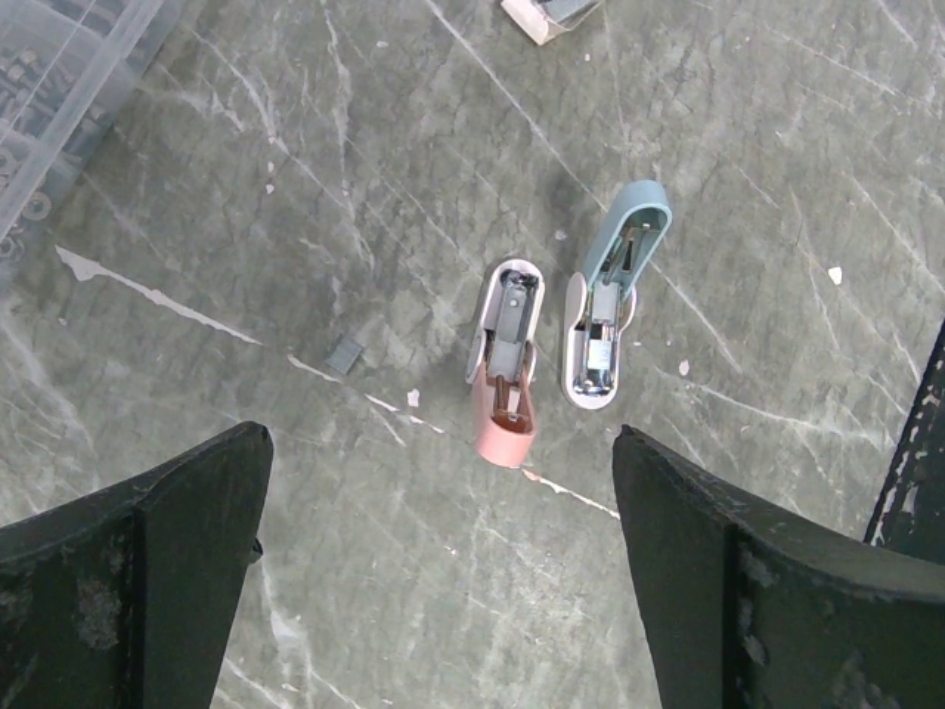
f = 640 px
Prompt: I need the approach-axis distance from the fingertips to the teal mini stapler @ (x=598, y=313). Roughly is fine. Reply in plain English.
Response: In the pointing direction, the distance still to close between the jaws and the teal mini stapler @ (x=598, y=313) is 5in.

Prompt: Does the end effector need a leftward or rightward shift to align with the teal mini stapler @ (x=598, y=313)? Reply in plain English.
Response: The teal mini stapler @ (x=598, y=313) is positioned to the gripper's right.

